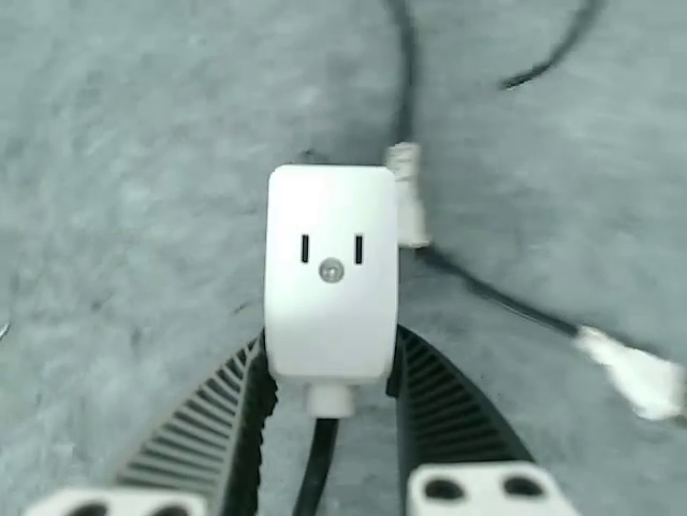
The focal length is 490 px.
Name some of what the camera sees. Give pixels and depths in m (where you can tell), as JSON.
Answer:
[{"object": "white outlet socket", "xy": [331, 270], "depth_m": 0.110}, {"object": "plug", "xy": [407, 204]}]

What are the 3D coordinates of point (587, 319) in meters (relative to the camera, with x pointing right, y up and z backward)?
(0.094, -0.024, -0.181)

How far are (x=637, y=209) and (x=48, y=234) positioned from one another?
20.9 cm

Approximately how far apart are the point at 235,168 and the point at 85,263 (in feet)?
0.207

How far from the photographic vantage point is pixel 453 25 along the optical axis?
170 millimetres

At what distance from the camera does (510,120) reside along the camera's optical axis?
172mm

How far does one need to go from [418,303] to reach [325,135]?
68 millimetres

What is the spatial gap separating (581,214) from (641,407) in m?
0.079

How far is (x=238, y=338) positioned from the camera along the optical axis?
0.584ft

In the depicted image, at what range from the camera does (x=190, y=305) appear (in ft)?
0.579

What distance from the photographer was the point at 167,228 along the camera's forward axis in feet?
0.569

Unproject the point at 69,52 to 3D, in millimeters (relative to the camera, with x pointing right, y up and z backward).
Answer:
(-89, 68, -166)

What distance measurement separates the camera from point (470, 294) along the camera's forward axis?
6.97 inches

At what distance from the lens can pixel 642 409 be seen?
186 mm

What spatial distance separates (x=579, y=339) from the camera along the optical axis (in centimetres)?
18.2
